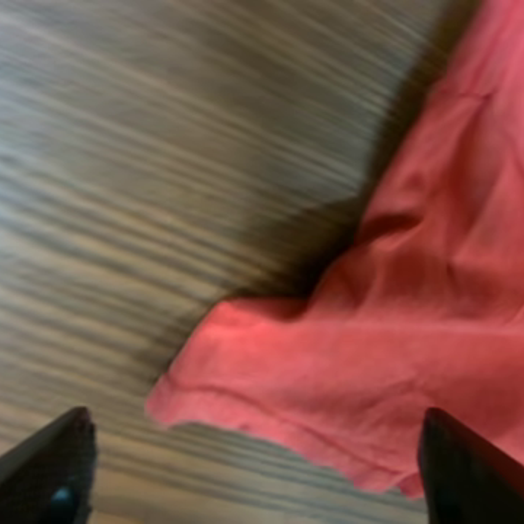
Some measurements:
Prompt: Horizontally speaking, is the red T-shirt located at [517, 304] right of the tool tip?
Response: yes

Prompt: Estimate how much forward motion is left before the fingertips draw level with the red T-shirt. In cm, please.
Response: Something like 6.2 centimetres.

